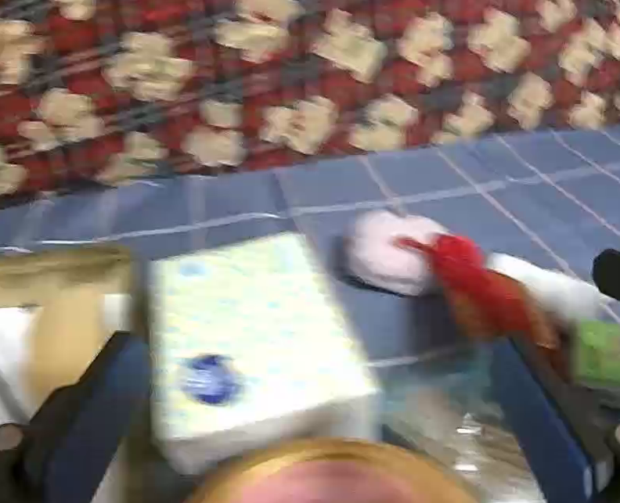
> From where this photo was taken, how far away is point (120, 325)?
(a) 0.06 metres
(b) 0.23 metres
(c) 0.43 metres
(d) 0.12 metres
(b)
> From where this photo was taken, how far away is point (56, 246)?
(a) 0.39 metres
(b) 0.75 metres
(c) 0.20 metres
(a)
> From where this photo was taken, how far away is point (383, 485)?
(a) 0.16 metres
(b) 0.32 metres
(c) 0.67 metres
(a)
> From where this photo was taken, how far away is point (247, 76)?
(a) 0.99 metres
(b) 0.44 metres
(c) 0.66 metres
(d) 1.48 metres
(b)
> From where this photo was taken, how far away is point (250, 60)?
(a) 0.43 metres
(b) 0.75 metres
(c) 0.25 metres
(a)
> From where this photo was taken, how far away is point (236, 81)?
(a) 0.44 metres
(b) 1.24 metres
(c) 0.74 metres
(a)
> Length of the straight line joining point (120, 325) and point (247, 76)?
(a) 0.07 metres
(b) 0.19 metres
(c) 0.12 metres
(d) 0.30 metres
(d)
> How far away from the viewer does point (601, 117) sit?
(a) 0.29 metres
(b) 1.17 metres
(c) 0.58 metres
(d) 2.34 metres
(c)
